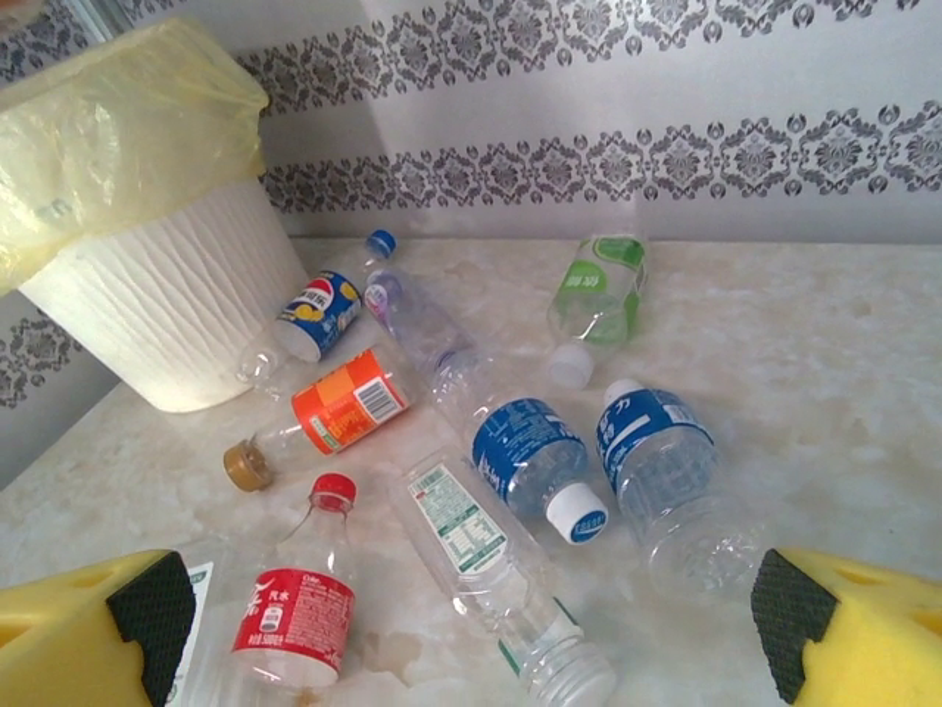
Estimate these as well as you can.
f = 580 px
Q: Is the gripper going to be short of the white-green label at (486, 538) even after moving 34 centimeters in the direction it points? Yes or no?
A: No
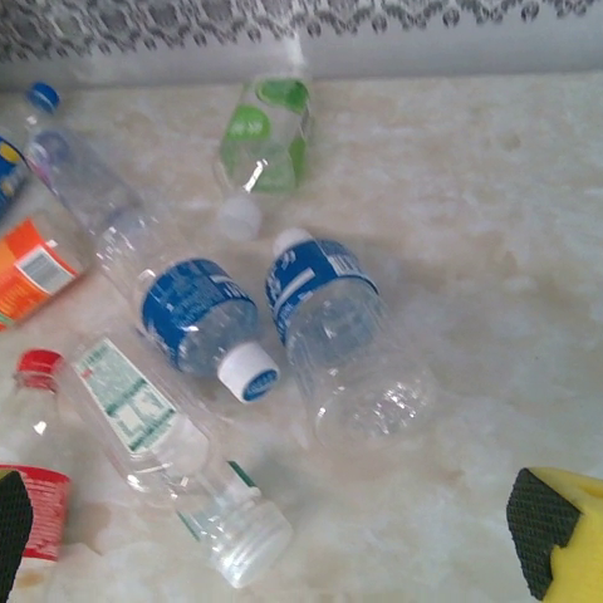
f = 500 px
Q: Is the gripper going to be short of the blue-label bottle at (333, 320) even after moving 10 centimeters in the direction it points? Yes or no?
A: Yes
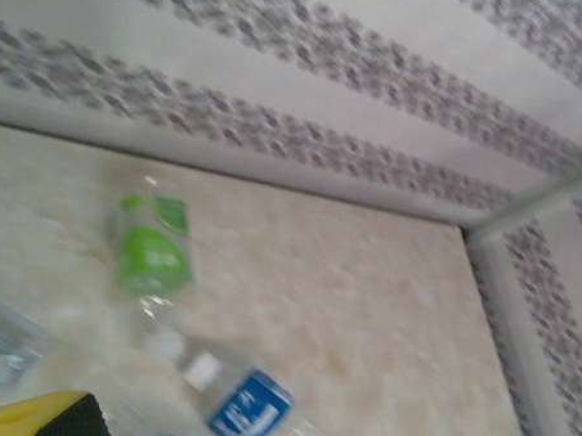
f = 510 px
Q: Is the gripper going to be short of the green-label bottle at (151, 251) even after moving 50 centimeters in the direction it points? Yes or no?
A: No
